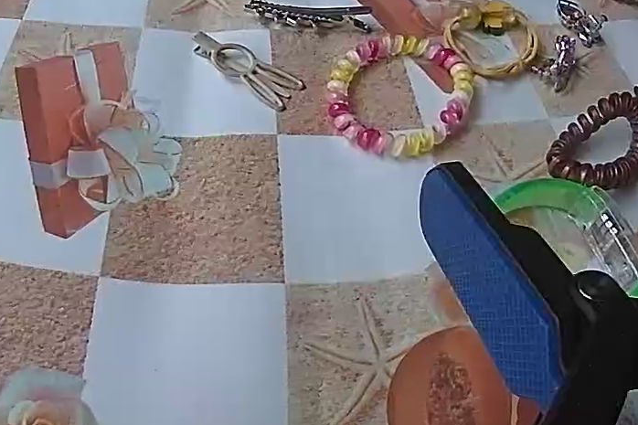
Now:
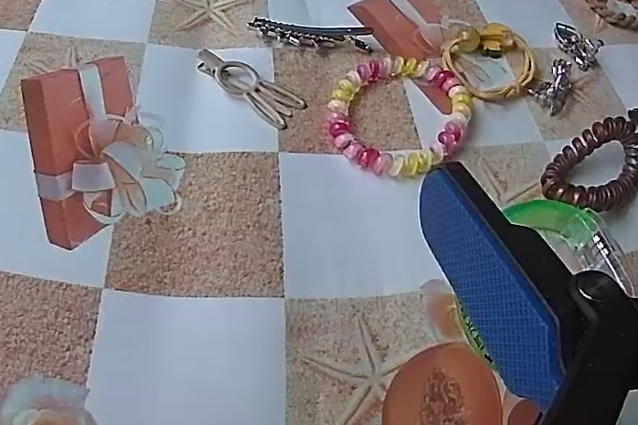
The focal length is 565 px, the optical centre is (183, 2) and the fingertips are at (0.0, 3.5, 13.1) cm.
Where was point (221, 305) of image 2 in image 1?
[220, 291]
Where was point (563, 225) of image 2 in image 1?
[570, 203]
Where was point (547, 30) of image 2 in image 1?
[550, 6]
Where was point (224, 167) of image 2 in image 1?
[222, 150]
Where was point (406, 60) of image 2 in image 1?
[406, 39]
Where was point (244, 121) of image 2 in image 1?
[242, 103]
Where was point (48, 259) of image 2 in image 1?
[44, 247]
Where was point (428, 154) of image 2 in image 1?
[430, 133]
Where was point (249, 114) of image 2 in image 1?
[246, 96]
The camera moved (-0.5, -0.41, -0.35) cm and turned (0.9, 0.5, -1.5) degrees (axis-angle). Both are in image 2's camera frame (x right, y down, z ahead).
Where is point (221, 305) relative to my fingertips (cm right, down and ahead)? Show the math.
In image 1: (220, 291)
Lens distortion: too large to triangulate
Depth by eye ≈ 17.1 cm
Right of the camera ≈ 1.3 cm
Down from the camera ≈ 10.2 cm
Offset = (right, down, depth) - fingertips = (1.3, 10.2, 17.1) - (0.0, 3.5, 13.1) = (1.3, 6.7, 4.0) cm
Between the fingers? no
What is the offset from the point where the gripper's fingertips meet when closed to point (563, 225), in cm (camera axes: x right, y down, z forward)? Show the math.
In image 1: (570, 203)
Lens distortion: too large to triangulate
Depth by eye ≈ 17.0 cm
Right of the camera ≈ 14.7 cm
Down from the camera ≈ 8.6 cm
Offset = (right, down, depth) - fingertips = (14.7, 8.6, 17.0) - (0.0, 3.5, 13.1) = (14.7, 5.1, 3.9) cm
Between the fingers? no
